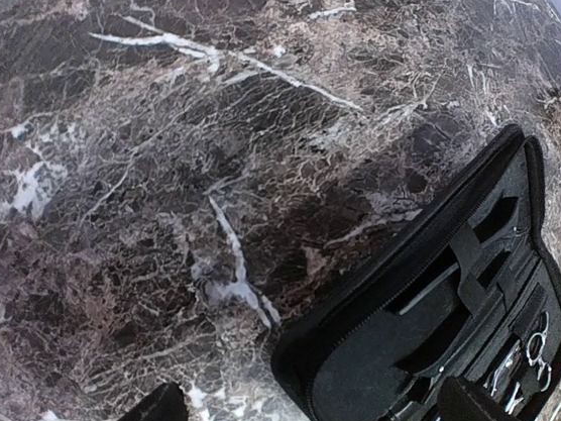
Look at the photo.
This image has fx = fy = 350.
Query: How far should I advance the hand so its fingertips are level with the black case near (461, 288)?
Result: 8.3 centimeters ahead.
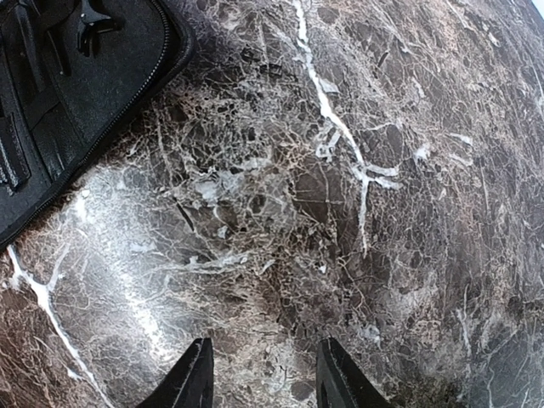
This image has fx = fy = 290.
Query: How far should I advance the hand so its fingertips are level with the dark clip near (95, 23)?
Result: 8.9 centimeters ahead.
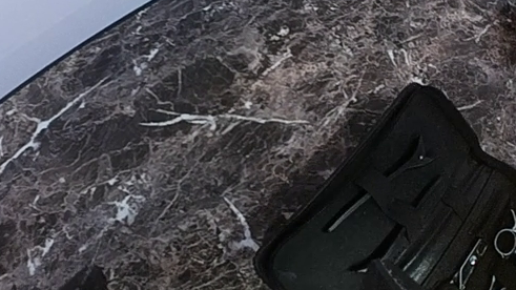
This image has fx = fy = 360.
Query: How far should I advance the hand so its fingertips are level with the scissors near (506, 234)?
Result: 10.0 centimeters ahead.
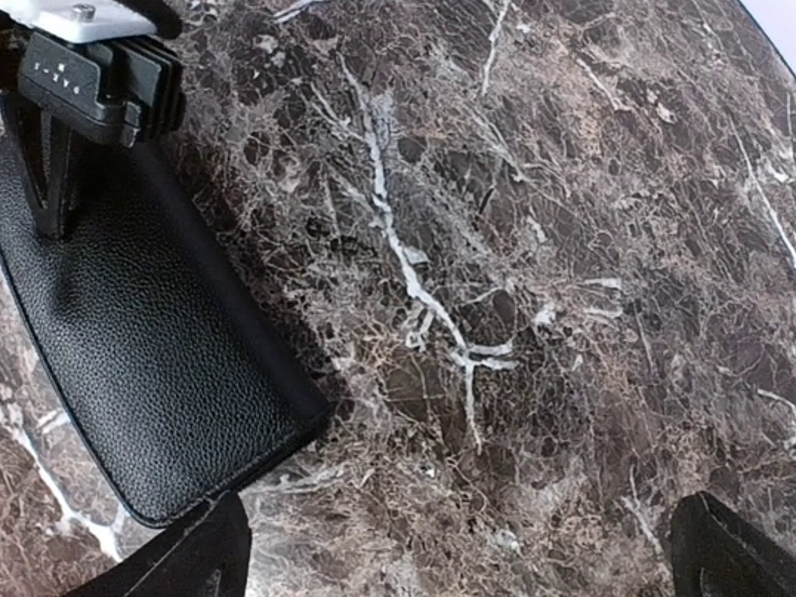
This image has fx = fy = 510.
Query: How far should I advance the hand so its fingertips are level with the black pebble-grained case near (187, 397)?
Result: 8.8 centimeters ahead.
